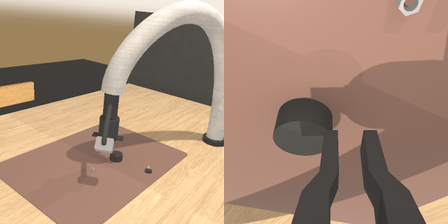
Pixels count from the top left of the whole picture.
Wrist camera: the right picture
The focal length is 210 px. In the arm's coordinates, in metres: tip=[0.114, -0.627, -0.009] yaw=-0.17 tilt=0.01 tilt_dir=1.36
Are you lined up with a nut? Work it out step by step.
Nut: pixel (409, 9)
Spot straight below the gripper: (346, 100)
Gap right in the image: about 0.027 m
Gap up in the image: about 0.062 m
Image right, in the arm's axes = (cos(yaw), sin(yaw)) = (cos(-0.17), sin(-0.17)) = (0.986, -0.169)
Image up, in the arm's axes = (-sin(yaw), cos(yaw)) = (0.169, 0.986)
Move = gap right * image right + gap up * image up = 0.027 * (0.986, -0.169) + 0.062 * (0.169, 0.986) = (0.037, 0.057) m
New position = tip + move = (0.114, -0.627) + (0.037, 0.057) = (0.151, -0.570) m
Length of the move = sqrt(0.037^2 + 0.057^2) = 0.068 m
Lined up (within 0.02 m)? 0.068 >= 0.02, so no
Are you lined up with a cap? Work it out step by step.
Cap: pixel (302, 126)
Spot straight below the gripper: (346, 100)
Gap right in the image: about -0.029 m
Gap up in the image: about -0.003 m
Image right, in the arm's axes = (cos(yaw), sin(yaw)) = (cos(-0.17), sin(-0.17)) = (0.986, -0.169)
Image up, in the arm's axes = (-sin(yaw), cos(yaw)) = (0.169, 0.986)
Move = gap right * image right + gap up * image up = -0.029 * (0.986, -0.169) + (-0.003) * (0.169, 0.986) = (-0.029, 0.002) m
New position = tip + move = (0.114, -0.627) + (-0.029, 0.002) = (0.085, -0.625) m
Length of the move = sqrt((-0.029)^2 + 0.002^2) = 0.029 m
Lined up (within 0.02 m)? 0.029 >= 0.02, so no
